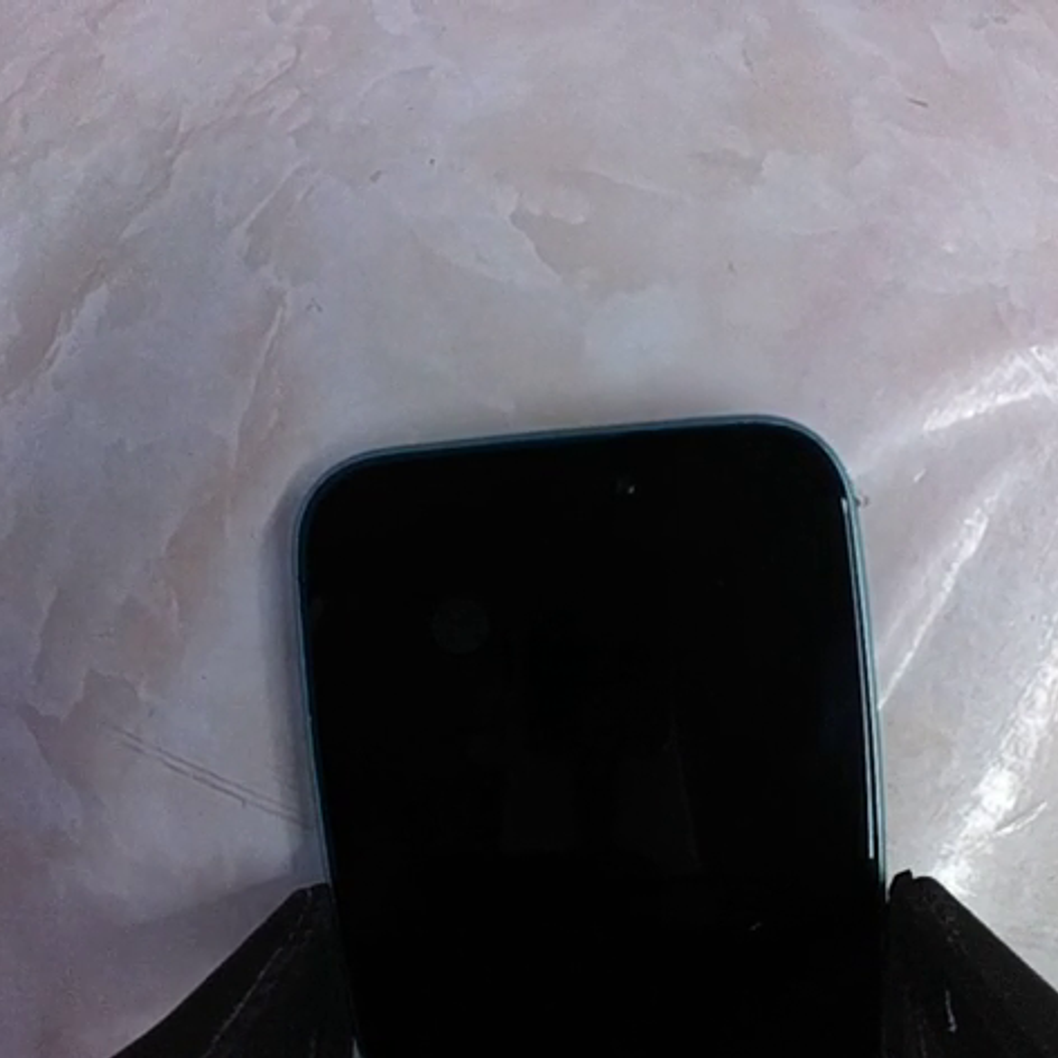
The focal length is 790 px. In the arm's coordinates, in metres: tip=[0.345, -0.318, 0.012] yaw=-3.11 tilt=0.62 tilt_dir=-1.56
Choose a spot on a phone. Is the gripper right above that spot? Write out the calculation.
Phone: pixel (592, 707)
Spot straight below the gripper: (613, 928)
Error right in the picture ≈ -0.002 m
Error up in the picture ≈ 0.030 m
Picture right, in the arm's axes = (cos(yaw), sin(yaw)) = (cos(-3.11), sin(-3.11)) = (-1.000, -0.032)
Picture up, in the arm's axes = (-sin(yaw), cos(yaw)) = (0.032, -1.000)
Move = error right × picture right + error up × picture up = -0.002 × (-1.000, -0.032) + 0.030 × (0.032, -1.000) = (0.003, -0.030) m
New position = tip + move = (0.345, -0.318) + (0.003, -0.030) = (0.348, -0.348) m
Distance to move = √(0.003² + (-0.030)²) = 0.030 m
Lined up (within 0.02 m)? 0.030 ≥ 0.02, so no
